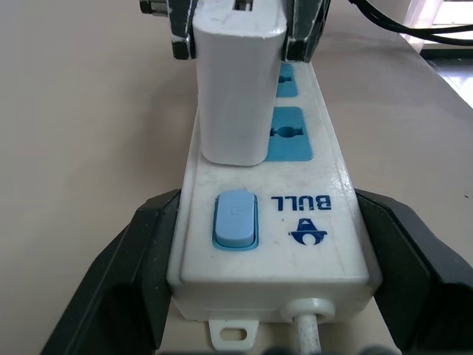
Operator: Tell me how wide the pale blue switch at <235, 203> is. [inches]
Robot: That'd be about 0.4 inches.
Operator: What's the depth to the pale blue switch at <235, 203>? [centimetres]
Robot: Looks like 8.9 centimetres.
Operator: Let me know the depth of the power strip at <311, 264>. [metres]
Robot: Approximately 0.079 metres.
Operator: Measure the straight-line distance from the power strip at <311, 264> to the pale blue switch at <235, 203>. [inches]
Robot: I'd say 1.1 inches.
